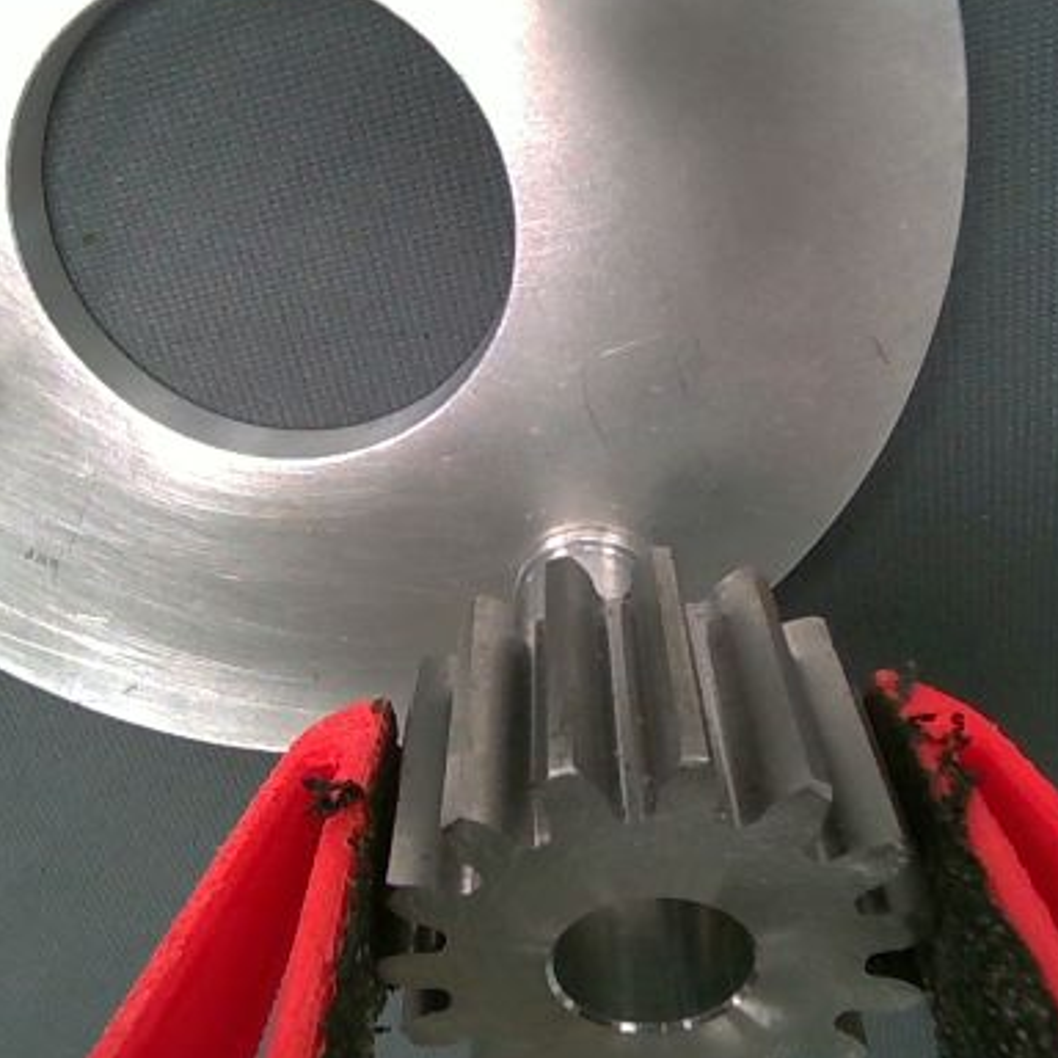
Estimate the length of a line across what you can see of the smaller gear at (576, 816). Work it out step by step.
Actual size: about 3.6 cm
Edge pixels: (398, 816), (896, 816)
Apparent size = 896 - 398 = 498 px
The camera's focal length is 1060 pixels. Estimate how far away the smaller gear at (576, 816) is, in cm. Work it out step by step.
Depth = focal length * actual size / apparent size = 1060 * 3.6 / 498 = 7.7 cm
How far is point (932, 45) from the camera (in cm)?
9.6
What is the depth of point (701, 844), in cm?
7.4
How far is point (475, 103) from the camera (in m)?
0.104
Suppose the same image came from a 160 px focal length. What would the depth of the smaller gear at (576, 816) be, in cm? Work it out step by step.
Depth = focal length * actual size / apparent size = 160 * 3.6 / 498 = 1.2 cm
